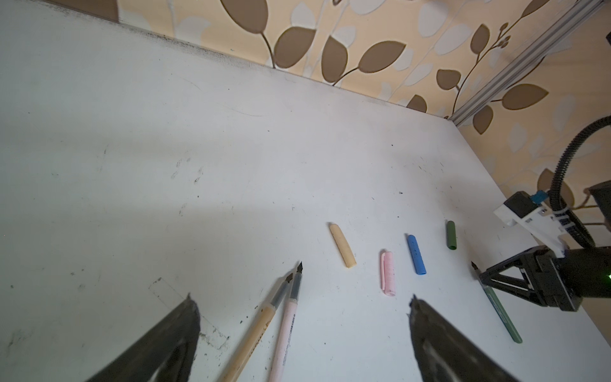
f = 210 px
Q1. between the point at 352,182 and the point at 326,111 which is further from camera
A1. The point at 326,111.

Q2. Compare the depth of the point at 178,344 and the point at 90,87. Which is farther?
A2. The point at 90,87.

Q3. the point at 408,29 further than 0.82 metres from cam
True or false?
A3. False.

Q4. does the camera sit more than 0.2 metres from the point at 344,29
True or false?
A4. True.

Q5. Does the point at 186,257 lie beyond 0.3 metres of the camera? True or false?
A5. False.

